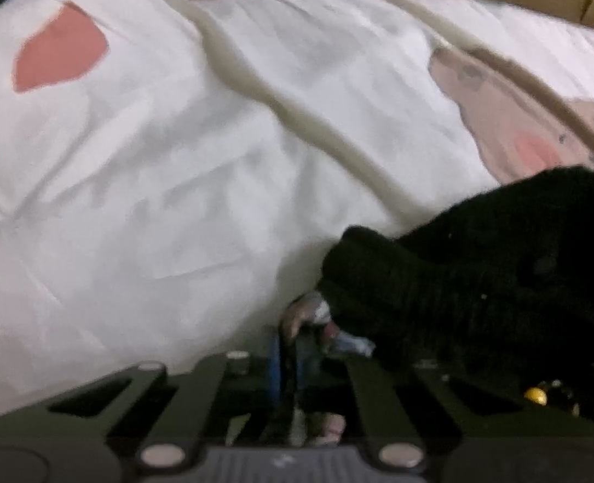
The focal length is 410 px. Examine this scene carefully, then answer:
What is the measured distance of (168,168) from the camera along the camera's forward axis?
195 mm

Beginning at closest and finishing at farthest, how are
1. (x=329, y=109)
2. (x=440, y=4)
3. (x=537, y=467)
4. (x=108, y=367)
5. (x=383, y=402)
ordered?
(x=537, y=467) → (x=383, y=402) → (x=108, y=367) → (x=329, y=109) → (x=440, y=4)

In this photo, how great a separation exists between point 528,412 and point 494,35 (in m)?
0.34

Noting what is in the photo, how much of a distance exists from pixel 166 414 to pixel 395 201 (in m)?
0.16

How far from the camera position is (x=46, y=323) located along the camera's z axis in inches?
6.07

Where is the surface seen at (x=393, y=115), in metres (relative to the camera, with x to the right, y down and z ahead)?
(0.058, -0.075, 0.228)

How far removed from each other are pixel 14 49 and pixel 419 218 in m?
0.26

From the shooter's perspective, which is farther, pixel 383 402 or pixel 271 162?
pixel 271 162

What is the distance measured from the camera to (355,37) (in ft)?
0.87

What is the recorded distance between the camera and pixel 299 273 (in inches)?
7.07

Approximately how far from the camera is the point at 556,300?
0.15 meters

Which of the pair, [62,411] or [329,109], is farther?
[329,109]

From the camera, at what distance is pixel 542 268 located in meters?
0.17

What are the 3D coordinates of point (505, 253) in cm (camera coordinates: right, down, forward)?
(9.8, 0.6, 17.1)

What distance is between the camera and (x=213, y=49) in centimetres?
24.1

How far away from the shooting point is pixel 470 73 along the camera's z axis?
0.854 ft

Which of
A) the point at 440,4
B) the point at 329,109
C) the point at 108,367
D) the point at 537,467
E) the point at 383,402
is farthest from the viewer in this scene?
the point at 440,4

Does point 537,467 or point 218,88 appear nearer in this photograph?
point 537,467

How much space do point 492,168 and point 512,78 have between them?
0.339 feet

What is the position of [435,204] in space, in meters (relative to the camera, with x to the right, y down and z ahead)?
(0.073, -0.019, 0.202)

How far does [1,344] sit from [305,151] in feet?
0.60

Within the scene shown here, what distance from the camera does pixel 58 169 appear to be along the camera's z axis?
179mm

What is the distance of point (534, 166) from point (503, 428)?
0.702 feet
